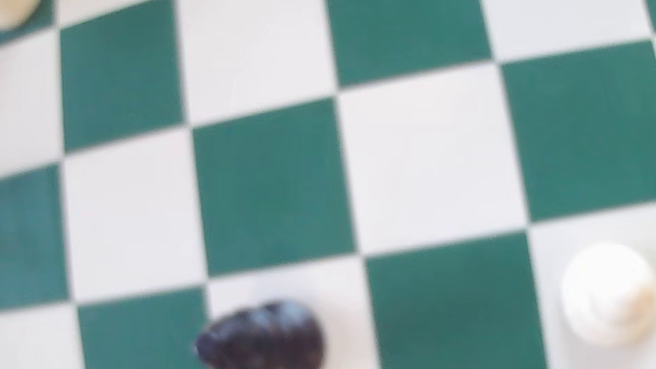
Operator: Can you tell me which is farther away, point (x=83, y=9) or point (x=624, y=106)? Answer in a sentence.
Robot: That would be point (x=83, y=9).
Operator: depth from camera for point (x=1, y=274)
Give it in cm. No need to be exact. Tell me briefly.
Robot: Somewhere near 21 cm.
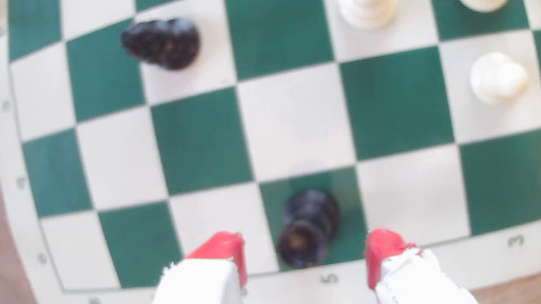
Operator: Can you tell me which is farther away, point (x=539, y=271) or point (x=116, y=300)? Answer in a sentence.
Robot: That would be point (x=116, y=300).
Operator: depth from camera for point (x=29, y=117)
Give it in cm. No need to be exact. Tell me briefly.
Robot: Somewhere near 20 cm.
